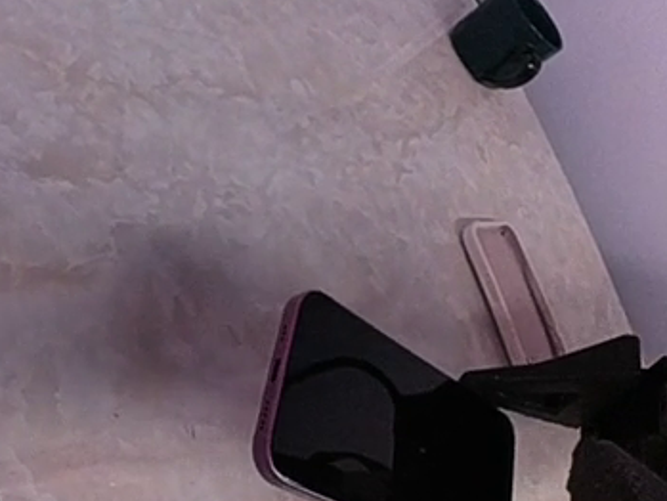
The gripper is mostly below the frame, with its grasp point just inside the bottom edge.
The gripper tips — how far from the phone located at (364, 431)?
13.4 cm

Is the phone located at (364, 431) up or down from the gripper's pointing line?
down

